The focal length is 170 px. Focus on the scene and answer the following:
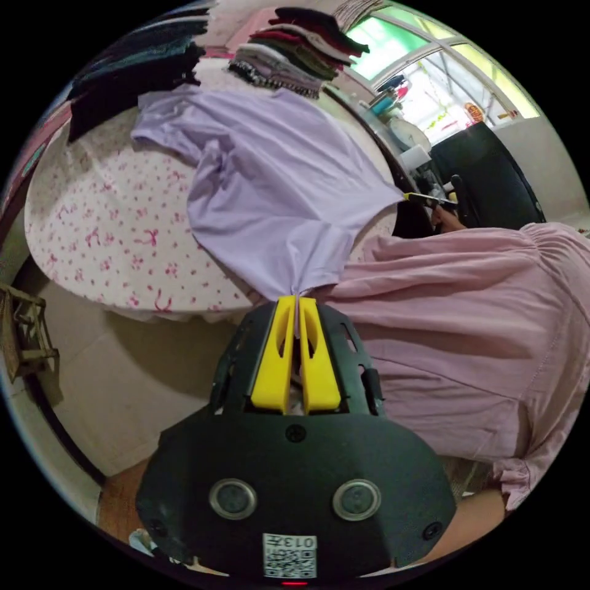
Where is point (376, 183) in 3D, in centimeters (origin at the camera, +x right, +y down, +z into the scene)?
(27.7, -40.5, 49.2)

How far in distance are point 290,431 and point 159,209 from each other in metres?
0.299

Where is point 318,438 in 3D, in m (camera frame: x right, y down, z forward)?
(0.007, 0.045, 0.044)

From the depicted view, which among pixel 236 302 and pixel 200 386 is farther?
pixel 200 386

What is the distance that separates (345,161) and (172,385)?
133.2 centimetres

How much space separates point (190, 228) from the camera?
0.207 metres

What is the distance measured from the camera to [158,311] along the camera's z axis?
6.97 inches

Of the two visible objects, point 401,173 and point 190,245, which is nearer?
point 190,245

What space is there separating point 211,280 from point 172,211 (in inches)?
4.95

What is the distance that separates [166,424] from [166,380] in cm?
31.2

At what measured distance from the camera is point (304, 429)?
4.7 centimetres

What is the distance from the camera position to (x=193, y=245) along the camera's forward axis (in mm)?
208

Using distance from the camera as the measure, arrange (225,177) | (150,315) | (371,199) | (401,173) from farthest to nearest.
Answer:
(401,173) > (371,199) > (225,177) > (150,315)

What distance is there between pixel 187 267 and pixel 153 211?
107mm

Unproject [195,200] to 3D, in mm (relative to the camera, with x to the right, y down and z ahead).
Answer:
(-157, -150, 212)

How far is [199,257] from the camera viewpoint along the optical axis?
0.694 feet

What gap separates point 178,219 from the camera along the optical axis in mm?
199

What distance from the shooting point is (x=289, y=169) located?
1.005ft

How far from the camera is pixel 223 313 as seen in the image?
0.739ft

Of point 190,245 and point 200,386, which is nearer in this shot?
point 190,245

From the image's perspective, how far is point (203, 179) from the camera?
0.693 feet

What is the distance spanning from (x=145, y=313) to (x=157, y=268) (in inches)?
2.39

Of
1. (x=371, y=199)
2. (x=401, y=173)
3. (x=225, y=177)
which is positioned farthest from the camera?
(x=401, y=173)
